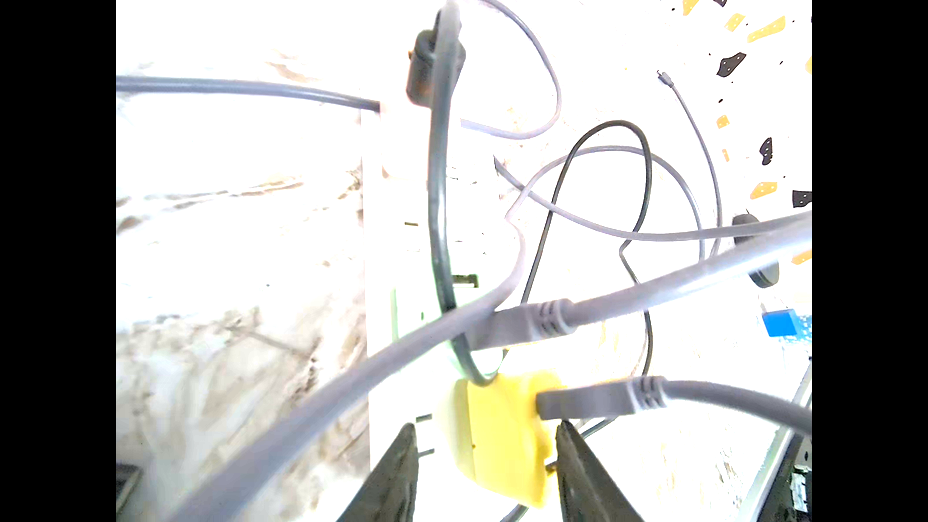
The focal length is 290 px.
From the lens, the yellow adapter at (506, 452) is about 95 mm away.
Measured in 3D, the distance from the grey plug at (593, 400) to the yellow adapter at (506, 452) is 37 mm.
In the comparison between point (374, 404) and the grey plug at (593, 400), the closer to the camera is the grey plug at (593, 400).
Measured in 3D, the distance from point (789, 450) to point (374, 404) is 489 mm.
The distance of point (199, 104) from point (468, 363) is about 171 mm.
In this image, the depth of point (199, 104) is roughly 151 mm.
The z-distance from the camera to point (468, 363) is 86 mm.
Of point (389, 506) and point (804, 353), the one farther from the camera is point (804, 353).
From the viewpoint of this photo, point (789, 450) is 312 mm away.
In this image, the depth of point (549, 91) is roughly 295 mm.
